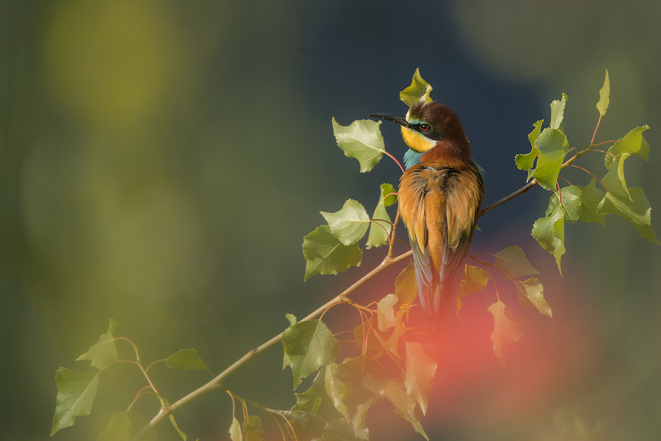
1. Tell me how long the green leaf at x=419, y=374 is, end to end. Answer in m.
approx. 0.057 m
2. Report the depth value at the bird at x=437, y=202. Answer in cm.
approx. 52.3 cm
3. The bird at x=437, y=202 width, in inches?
approx. 2.9 in
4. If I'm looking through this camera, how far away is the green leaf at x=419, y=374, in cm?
approx. 47.8 cm
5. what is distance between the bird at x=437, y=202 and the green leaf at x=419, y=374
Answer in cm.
approx. 14.5 cm
